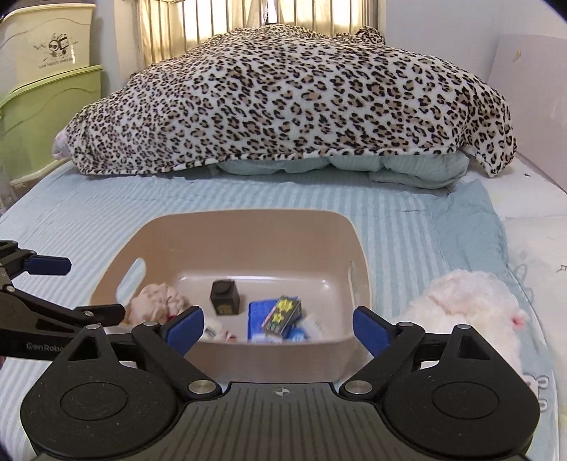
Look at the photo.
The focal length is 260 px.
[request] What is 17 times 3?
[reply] 51
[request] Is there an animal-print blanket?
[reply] Yes, a leopard-print one
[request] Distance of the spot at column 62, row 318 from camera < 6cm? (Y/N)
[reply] N
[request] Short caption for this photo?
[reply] Robot gripper facing a bin on a bed
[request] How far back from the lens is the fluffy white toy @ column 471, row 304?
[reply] 22.4cm
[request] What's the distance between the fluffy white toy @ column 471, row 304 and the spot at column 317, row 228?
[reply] 22.5cm
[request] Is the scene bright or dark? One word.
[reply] Bright
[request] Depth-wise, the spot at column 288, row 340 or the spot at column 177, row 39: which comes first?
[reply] the spot at column 288, row 340
